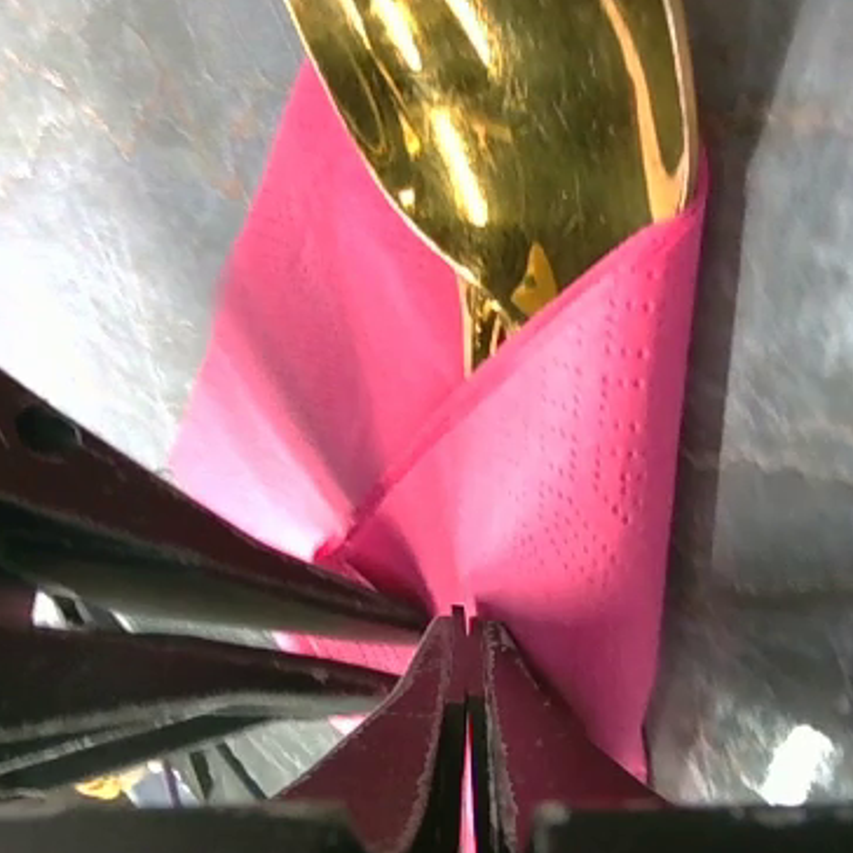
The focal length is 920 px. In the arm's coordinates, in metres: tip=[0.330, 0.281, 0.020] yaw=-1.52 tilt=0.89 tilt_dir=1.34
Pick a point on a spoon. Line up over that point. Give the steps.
Spoon: pixel (512, 85)
Going straight down, the gripper lands at: (516, 611)
Error right in the picture ≈ 0.006 m
Error up in the picture ≈ 0.084 m
Picture right, in the arm's axes = (cos(yaw), sin(yaw)) = (cos(-1.52), sin(-1.52)) = (0.051, -0.999)
Picture up, in the arm's axes = (-sin(yaw), cos(yaw)) = (0.999, 0.051)
Move = error right × picture right + error up × picture up = 0.006 × (0.051, -0.999) + 0.084 × (0.999, 0.051) = (0.084, -0.002) m
Target = tip + move = (0.330, 0.281) + (0.084, -0.002) = (0.414, 0.279) m
Distance to move = √(0.084² + (-0.002)²) = 0.084 m
Lined up before moving (within 0.02 m)? 0.084 ≥ 0.02, so no
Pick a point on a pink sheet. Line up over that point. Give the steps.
Pink sheet: pixel (505, 495)
Going straight down, the gripper lands at: (516, 611)
Error right in the picture ≈ 0.009 m
Error up in the picture ≈ 0.034 m
Picture right, in the arm's axes = (cos(yaw), sin(yaw)) = (cos(-1.52), sin(-1.52)) = (0.051, -0.999)
Picture up, in the arm's axes = (-sin(yaw), cos(yaw)) = (0.999, 0.051)
Move = error right × picture right + error up × picture up = 0.009 × (0.051, -0.999) + 0.034 × (0.999, 0.051) = (0.034, -0.007) m
Target = tip + move = (0.330, 0.281) + (0.034, -0.007) = (0.364, 0.274) m
Distance to move = √(0.034² + (-0.007)²) = 0.035 m
Lined up before moving (within 0.02 m)? 0.035 ≥ 0.02, so no
